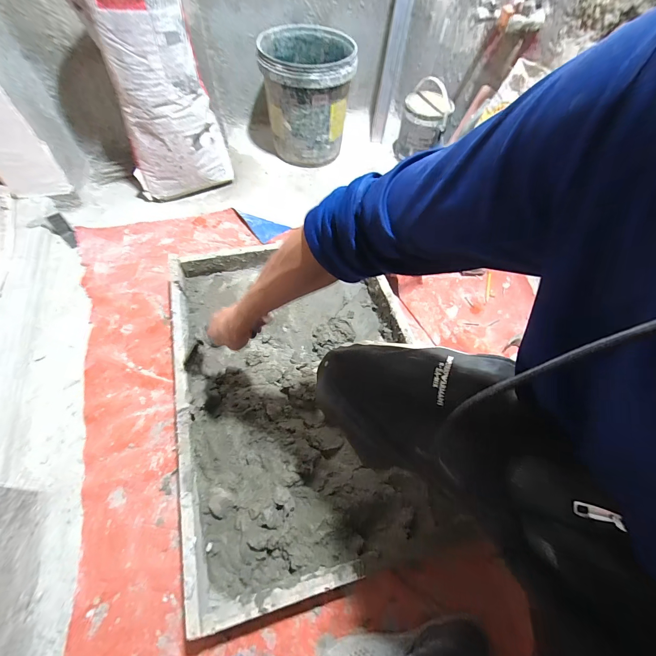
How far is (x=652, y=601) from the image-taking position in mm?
266

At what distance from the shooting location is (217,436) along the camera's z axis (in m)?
0.654

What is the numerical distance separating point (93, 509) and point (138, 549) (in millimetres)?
119

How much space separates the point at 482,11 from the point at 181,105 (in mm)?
909

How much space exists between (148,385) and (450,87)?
138.2 cm

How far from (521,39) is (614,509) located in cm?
121.8

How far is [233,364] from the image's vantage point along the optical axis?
28.91 inches

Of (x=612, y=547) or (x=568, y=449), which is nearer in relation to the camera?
(x=612, y=547)

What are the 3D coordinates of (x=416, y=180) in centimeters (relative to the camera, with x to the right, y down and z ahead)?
(7.0, -11.7, 25.8)

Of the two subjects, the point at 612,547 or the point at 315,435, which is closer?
the point at 612,547

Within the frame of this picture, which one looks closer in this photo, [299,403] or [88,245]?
[299,403]

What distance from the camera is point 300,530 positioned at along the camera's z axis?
57.7cm

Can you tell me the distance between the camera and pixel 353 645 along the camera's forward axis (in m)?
0.517

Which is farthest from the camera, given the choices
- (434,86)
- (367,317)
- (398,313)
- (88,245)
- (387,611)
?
(434,86)

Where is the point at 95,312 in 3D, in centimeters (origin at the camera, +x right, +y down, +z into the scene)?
(-60.8, -4.2, 84.8)

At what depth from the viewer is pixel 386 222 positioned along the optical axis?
0.893 ft

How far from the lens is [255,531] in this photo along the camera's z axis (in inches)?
22.22

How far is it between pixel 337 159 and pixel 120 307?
958 mm

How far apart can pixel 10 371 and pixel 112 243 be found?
0.439 m

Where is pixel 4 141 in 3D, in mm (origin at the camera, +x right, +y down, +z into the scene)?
(-853, -491, 854)

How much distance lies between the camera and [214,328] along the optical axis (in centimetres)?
51.0

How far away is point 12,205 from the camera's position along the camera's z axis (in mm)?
941

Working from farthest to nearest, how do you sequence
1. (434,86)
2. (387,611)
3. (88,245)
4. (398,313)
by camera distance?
(434,86) > (88,245) > (398,313) > (387,611)
